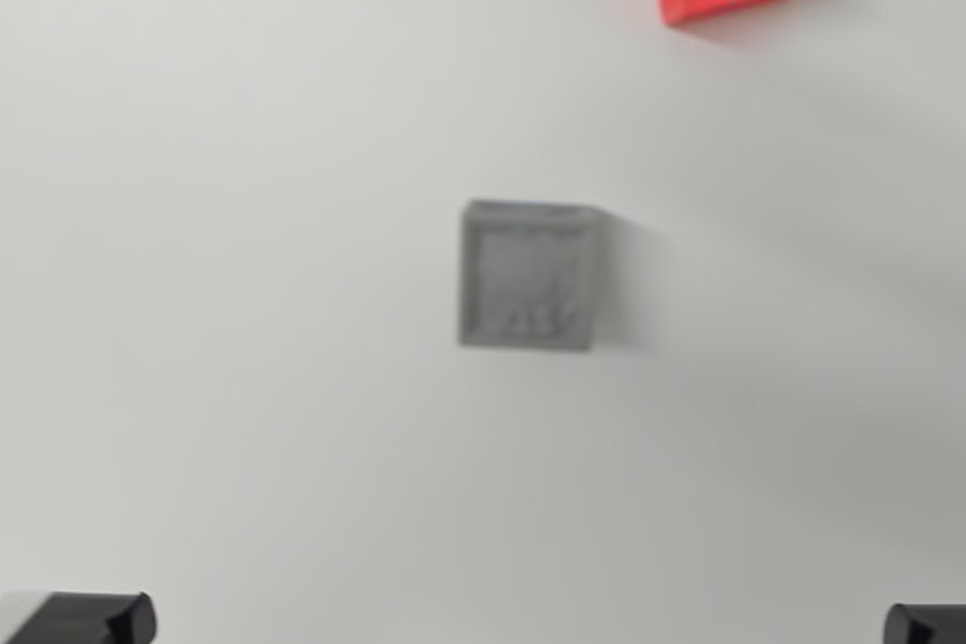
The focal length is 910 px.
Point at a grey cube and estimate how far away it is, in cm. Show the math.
Location: (530, 253)
Edges: (463, 272), (594, 279)
Apparent size = √((594 - 463)² + (279 - 272)²) = 131 px
Actual size ≈ 5.2 cm
Depth = focal length · actual size / apparent size = 910 · 5.2 / 131 = 36.1 cm
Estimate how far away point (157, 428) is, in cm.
42.9
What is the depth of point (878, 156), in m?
0.392
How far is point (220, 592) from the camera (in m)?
0.452
